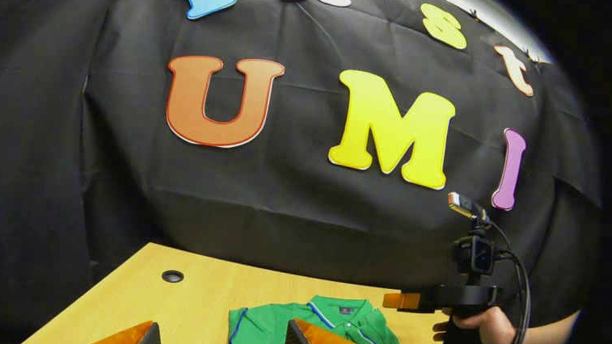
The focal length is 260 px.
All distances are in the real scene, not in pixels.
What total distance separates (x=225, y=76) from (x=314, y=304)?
2.180ft

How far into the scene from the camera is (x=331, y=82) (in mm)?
633

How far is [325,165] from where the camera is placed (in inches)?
25.04

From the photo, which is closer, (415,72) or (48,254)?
(48,254)

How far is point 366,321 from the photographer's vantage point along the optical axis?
0.476m

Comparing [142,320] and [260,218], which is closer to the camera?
[142,320]

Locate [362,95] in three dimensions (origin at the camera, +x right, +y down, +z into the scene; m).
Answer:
(0.155, -0.224, 0.633)

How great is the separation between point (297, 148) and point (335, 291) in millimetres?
416

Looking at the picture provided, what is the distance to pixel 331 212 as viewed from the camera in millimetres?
644

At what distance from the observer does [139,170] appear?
1.885 ft

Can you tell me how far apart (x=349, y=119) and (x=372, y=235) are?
0.337 m

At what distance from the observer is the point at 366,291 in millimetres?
634

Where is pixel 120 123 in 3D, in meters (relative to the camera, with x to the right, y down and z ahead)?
(-0.464, -0.175, 0.543)

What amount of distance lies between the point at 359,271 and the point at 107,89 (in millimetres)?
909

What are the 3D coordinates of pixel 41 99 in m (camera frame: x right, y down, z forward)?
(-0.592, -0.262, 0.360)

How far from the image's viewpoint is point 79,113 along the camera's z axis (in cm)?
48.8

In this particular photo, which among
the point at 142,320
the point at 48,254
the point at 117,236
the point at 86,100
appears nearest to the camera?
the point at 142,320

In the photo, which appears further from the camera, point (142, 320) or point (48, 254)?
point (48, 254)

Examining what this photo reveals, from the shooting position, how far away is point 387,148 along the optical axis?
25.43 inches

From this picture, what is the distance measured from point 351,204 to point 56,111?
80.6cm

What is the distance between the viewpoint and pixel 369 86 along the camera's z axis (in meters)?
0.633

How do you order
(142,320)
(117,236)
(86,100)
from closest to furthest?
1. (142,320)
2. (86,100)
3. (117,236)

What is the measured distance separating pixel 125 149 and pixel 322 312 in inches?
26.30
